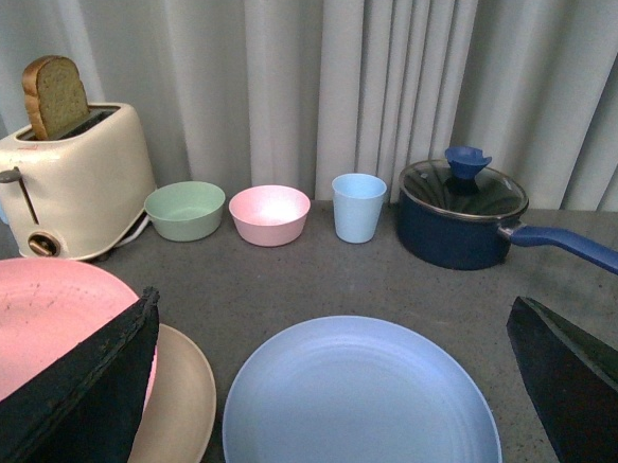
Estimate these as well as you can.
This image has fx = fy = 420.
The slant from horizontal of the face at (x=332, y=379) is 1°.
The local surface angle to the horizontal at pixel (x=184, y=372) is 30°.
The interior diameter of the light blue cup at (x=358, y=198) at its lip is 69mm.
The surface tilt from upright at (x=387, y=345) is 60°.
